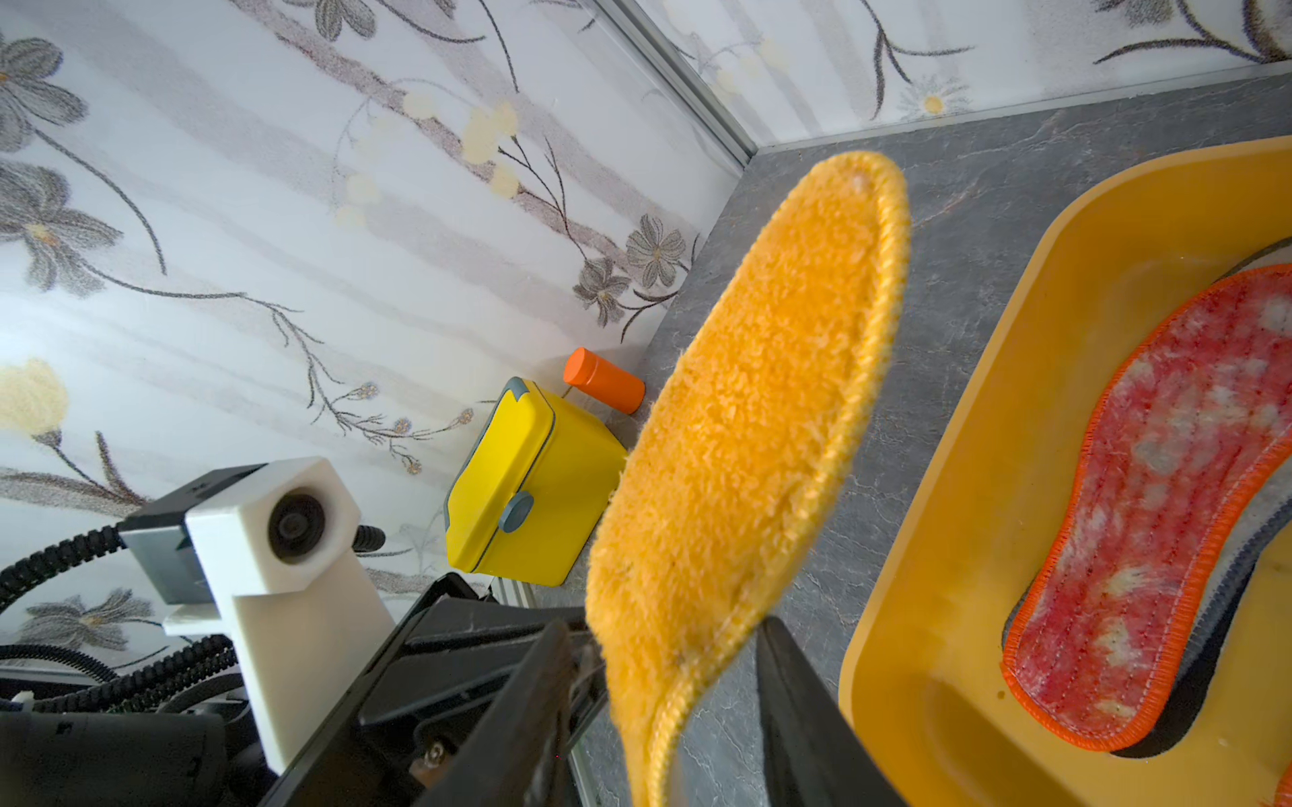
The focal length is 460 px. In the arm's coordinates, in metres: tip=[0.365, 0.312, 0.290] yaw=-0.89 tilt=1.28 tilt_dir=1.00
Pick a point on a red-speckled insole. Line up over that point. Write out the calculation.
Red-speckled insole: at (1186, 435)
Spot straight below the gripper: (679, 657)
Offset right in the picture ≈ 0.120 m
Offset up in the picture ≈ 0.106 m
Picture right, in the arm's axes = (cos(yaw), sin(yaw)) = (cos(-0.89), sin(-0.89)) = (0.629, -0.777)
Picture up, in the arm's axes = (-sin(yaw), cos(yaw)) = (0.777, 0.629)
Move = offset right * picture right + offset up * picture up = 0.120 * (0.629, -0.777) + 0.106 * (0.777, 0.629) = (0.158, -0.027) m
Goal = tip + move = (0.365, 0.312) + (0.158, -0.027) = (0.523, 0.285) m
Length of the move = sqrt(0.158^2 + (-0.027)^2) = 0.160 m
Lined up already (within 0.02 m)? 0.160 >= 0.02, so no
